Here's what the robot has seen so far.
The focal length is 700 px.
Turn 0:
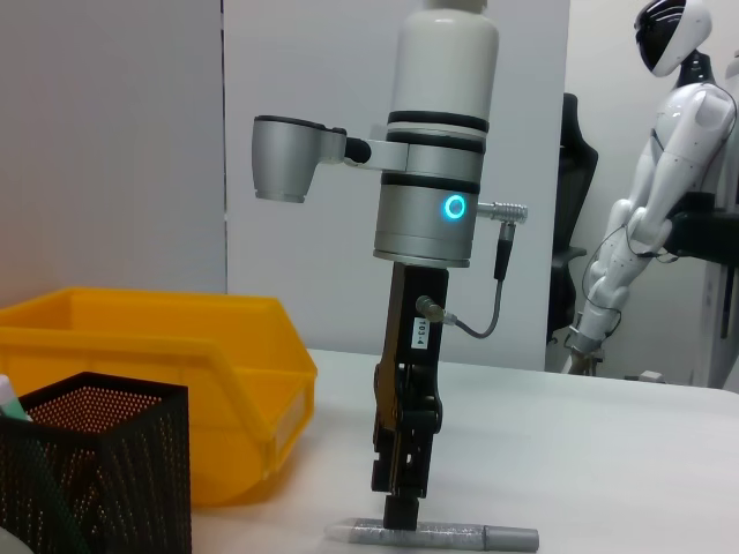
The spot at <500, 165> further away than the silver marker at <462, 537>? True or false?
True.
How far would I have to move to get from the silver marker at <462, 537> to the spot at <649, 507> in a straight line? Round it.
15 centimeters.
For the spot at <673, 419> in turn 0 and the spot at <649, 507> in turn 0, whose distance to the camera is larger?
The spot at <673, 419> in turn 0.
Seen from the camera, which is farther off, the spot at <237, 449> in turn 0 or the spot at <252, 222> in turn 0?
The spot at <252, 222> in turn 0.
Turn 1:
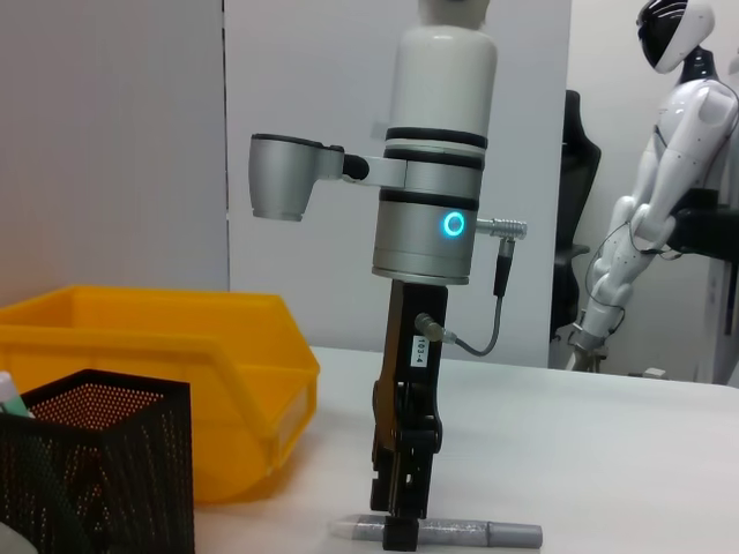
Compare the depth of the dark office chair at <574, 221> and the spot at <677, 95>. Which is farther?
The dark office chair at <574, 221>.
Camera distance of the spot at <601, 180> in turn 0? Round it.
264 centimeters.
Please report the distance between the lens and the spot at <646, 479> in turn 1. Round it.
52 centimeters.
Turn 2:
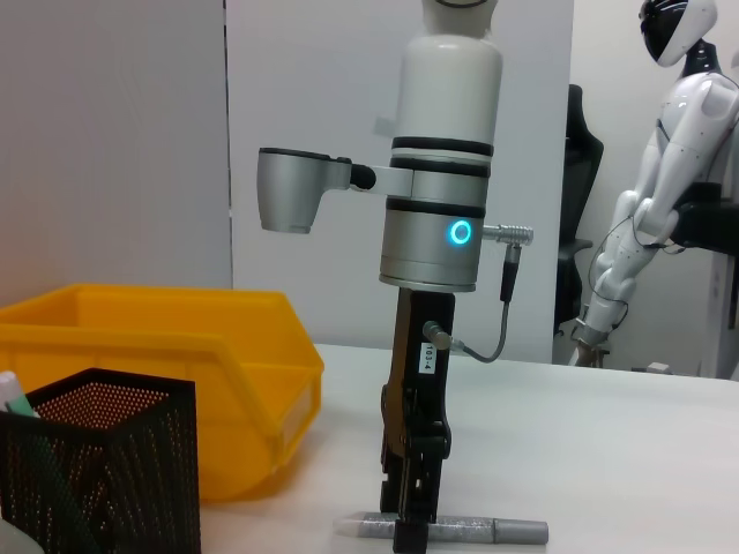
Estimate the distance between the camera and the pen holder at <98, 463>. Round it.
33 centimeters.
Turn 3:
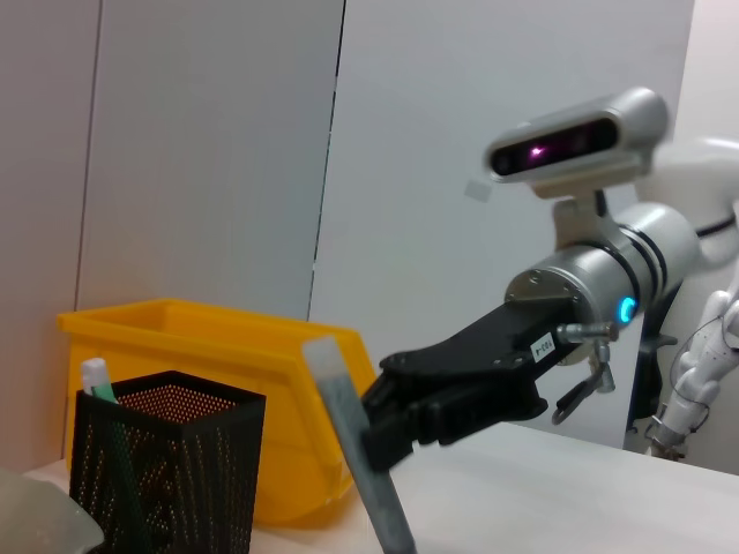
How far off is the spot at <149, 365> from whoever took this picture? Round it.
49 centimeters.
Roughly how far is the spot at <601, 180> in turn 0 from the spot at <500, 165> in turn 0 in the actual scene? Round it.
198 centimeters.
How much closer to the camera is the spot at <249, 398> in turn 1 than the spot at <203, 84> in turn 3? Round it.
20 centimeters.
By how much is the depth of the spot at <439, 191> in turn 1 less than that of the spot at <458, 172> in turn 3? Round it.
50 centimeters.
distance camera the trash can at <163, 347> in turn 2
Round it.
45 centimeters.
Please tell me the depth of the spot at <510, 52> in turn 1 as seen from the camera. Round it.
80 centimeters.
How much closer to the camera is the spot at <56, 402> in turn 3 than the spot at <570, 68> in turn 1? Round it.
206 centimeters.
